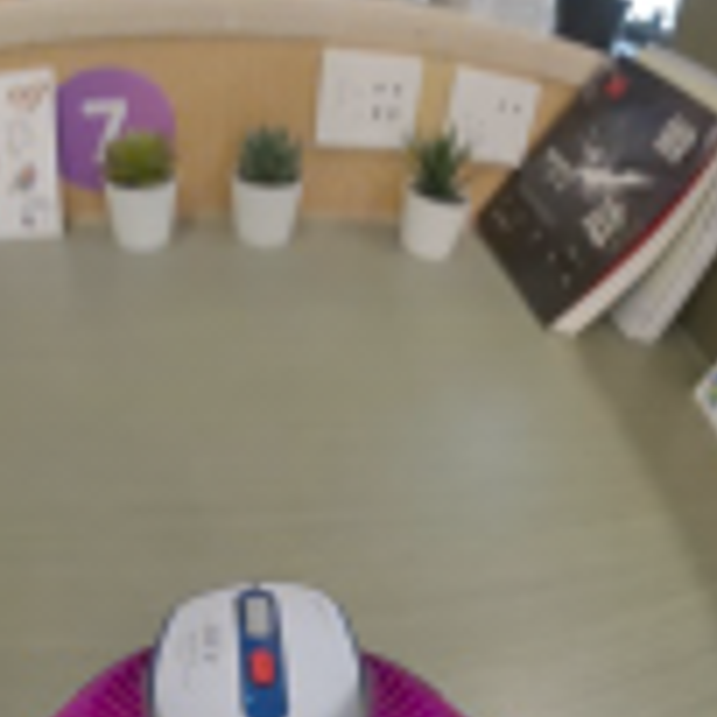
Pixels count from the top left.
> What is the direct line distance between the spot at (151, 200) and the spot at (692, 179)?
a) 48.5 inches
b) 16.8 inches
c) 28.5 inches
b
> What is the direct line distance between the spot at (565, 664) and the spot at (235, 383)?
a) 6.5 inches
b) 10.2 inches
b
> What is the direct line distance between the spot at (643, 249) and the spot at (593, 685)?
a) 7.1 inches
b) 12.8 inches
b
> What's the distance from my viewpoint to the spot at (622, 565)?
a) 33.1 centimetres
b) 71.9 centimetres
a
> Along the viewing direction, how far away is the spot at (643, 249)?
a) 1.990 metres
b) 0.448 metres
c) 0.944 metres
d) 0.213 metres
b
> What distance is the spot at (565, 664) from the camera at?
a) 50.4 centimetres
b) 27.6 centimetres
b
